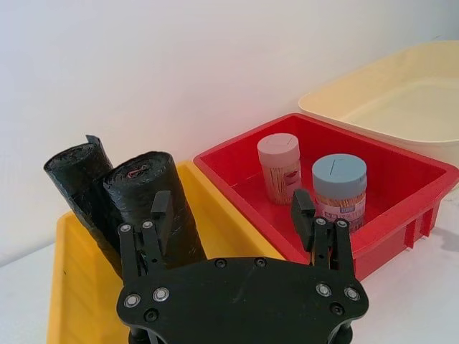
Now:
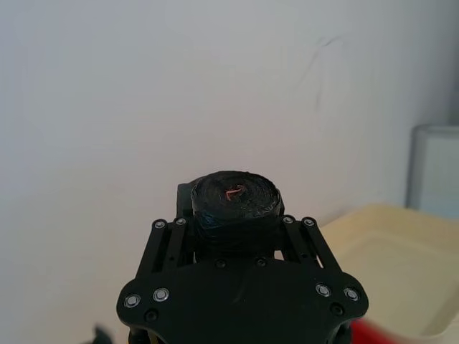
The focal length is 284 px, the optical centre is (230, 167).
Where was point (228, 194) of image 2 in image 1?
moved
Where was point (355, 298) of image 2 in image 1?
on the gripper
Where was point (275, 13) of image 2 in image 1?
out of view
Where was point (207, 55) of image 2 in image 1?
out of view
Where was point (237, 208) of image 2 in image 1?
moved
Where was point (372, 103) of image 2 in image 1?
out of view
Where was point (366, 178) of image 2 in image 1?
[389, 36]
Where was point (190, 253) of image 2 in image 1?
moved
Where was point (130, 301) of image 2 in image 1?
on the gripper
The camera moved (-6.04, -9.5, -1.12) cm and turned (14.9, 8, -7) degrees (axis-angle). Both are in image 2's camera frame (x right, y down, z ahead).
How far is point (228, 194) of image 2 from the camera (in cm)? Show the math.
Same point in image 1: it moved, so can't triangulate
Depth ≈ 15.2 cm
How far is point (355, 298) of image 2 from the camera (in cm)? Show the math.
Same point in image 1: it moves with the camera, so can't triangulate
Depth ≈ 10.7 cm
